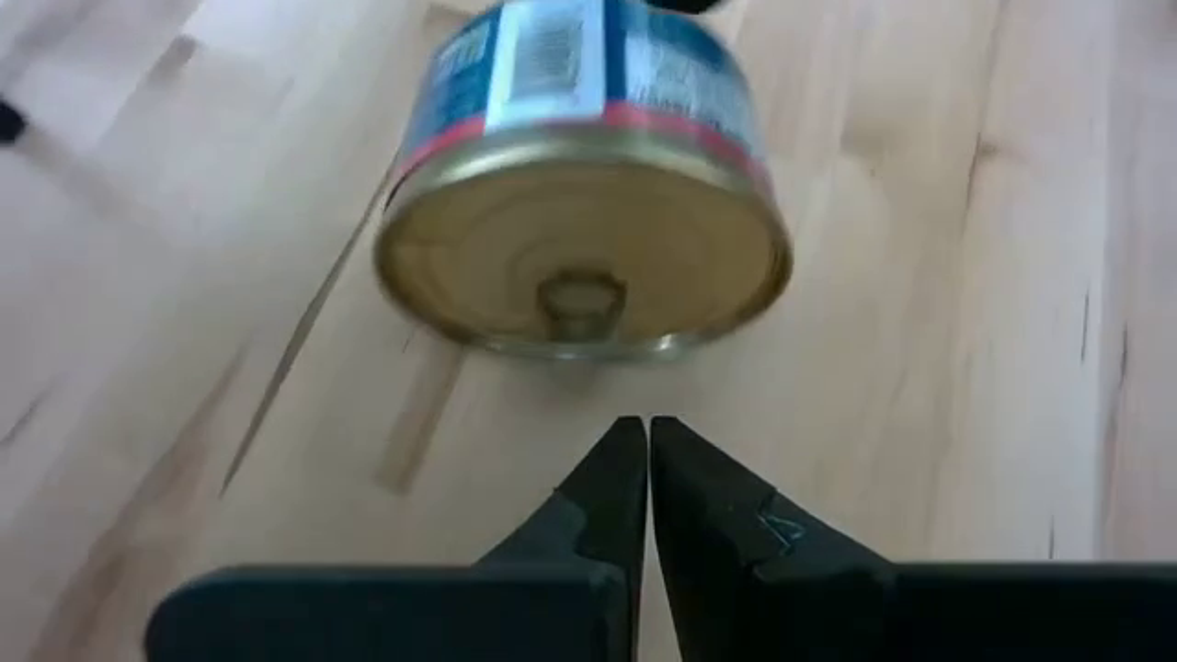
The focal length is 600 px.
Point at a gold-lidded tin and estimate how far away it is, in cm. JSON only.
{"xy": [582, 241], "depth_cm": 10.7}
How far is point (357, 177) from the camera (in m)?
0.18
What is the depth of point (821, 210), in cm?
19.1
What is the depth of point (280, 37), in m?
0.20
